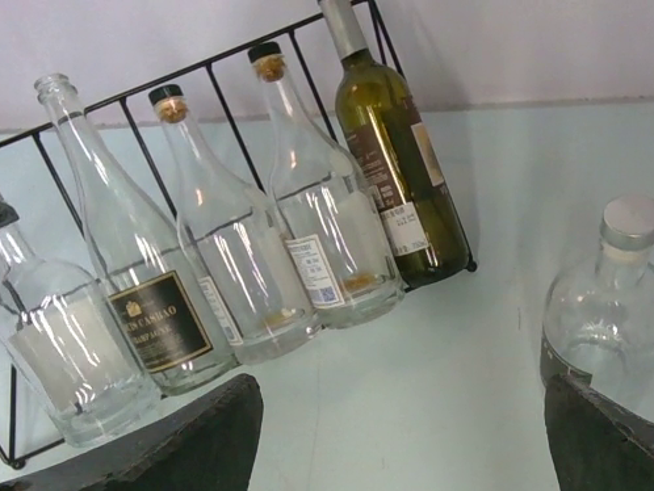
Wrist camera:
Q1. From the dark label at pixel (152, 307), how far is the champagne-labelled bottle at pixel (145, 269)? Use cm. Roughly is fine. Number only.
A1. 3

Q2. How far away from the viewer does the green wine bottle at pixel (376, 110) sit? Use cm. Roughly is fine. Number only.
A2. 51

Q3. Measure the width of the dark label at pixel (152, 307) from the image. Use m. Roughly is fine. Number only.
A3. 0.06

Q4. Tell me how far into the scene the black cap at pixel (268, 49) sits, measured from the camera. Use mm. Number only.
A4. 478

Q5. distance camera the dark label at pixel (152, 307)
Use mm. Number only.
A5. 500

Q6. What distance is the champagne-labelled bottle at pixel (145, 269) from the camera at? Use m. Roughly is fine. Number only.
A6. 0.50

